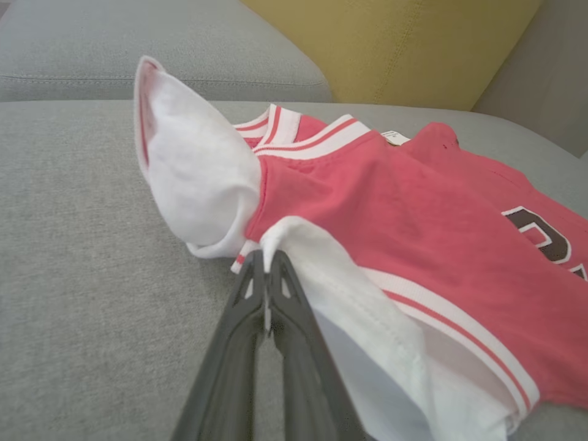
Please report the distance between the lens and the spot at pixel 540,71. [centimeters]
60.8 cm.
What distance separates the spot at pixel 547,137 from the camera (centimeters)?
Maybe 61.9 cm.
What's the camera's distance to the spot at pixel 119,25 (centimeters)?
Approximately 43.8 cm.
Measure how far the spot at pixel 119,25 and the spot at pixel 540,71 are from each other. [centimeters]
It comes to 76.0 cm.
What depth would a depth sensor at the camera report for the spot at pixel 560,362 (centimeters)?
14.3 cm, roughly.
